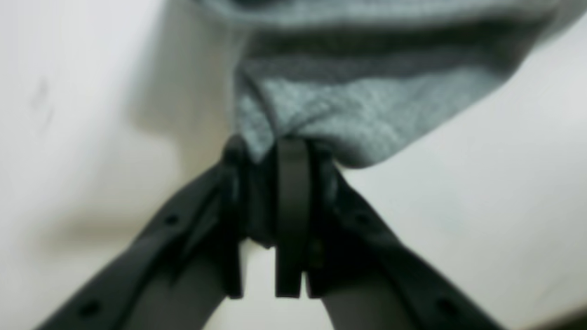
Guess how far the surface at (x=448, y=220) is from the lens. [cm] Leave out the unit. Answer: 15
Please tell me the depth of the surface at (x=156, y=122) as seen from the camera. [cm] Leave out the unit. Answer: 17
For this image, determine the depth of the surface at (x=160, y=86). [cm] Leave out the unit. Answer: 18
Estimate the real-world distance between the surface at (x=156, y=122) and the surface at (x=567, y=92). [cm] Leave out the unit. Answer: 17
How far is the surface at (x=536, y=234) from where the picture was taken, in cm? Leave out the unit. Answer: 15
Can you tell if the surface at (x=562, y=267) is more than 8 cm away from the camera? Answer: yes
